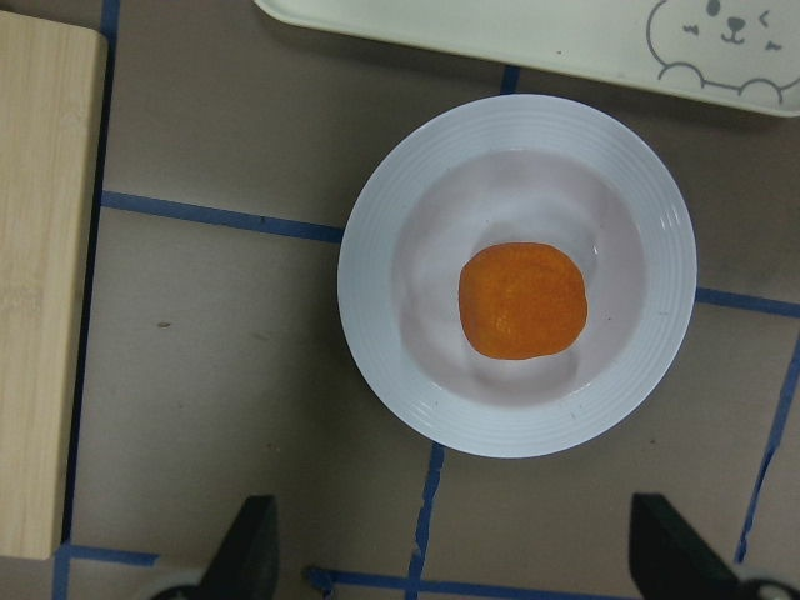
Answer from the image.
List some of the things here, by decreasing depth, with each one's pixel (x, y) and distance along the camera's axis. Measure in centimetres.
1. cream plastic tray: [739, 54]; 37.2 cm
2. white plate: [569, 175]; 35.6 cm
3. wooden board: [51, 74]; 33.4 cm

